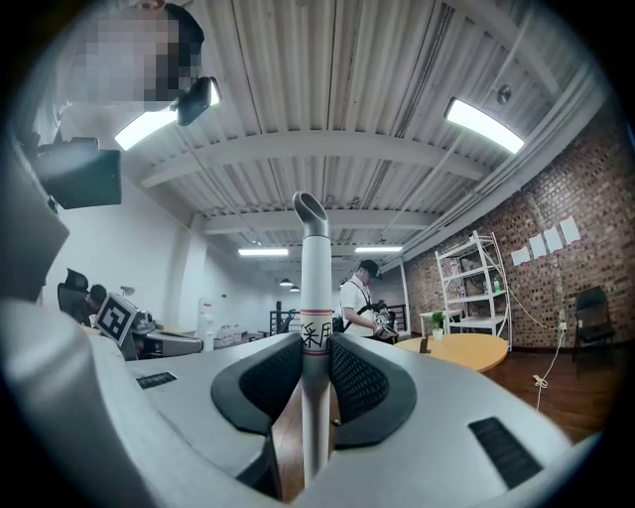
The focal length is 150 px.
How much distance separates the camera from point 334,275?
22.065 ft

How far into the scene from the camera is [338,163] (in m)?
2.189

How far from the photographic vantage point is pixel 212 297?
382.2 cm

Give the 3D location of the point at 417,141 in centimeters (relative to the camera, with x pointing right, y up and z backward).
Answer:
(148.3, 164.3, -168.0)

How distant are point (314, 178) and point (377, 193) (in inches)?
53.30

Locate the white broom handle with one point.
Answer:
(316,289)

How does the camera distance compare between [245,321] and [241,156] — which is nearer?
[241,156]

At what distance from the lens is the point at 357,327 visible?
137.4 centimetres

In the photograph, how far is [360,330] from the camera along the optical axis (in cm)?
136.6

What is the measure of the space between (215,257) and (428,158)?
548.3 cm

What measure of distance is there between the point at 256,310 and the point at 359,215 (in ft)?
18.021

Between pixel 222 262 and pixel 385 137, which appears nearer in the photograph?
pixel 385 137

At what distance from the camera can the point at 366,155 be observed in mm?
1668

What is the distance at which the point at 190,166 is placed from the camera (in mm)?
1604

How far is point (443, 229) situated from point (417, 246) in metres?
1.207

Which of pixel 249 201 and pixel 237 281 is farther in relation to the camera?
pixel 237 281

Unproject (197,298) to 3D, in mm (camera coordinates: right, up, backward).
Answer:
(-2951, -1141, -3074)

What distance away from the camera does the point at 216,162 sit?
165.9cm
